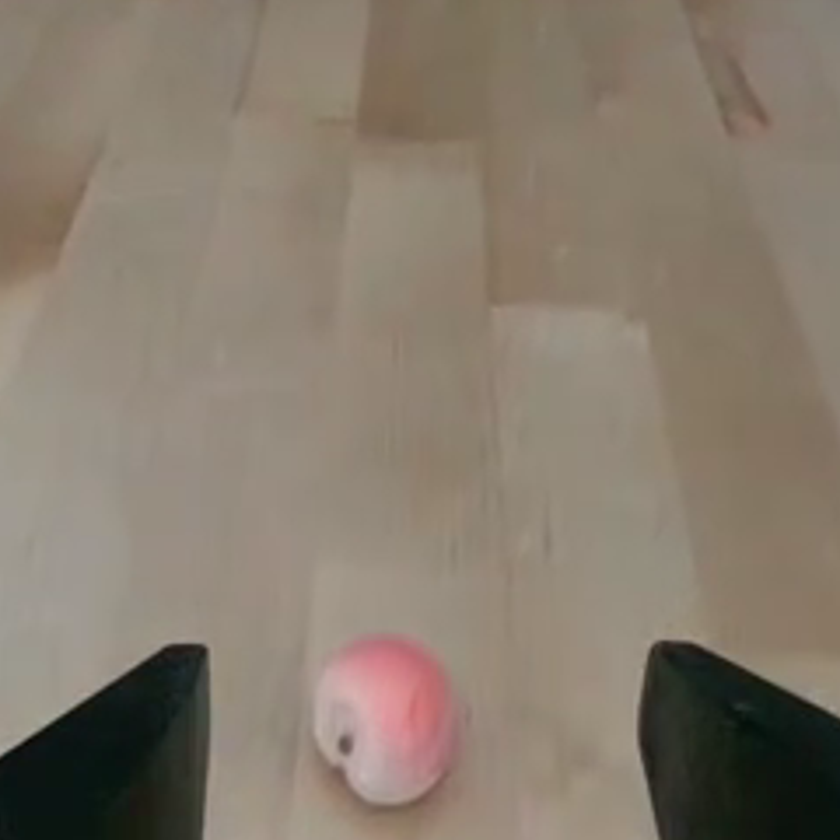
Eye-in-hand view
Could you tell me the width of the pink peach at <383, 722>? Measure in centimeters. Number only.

2.9

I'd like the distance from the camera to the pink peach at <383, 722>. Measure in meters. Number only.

0.224

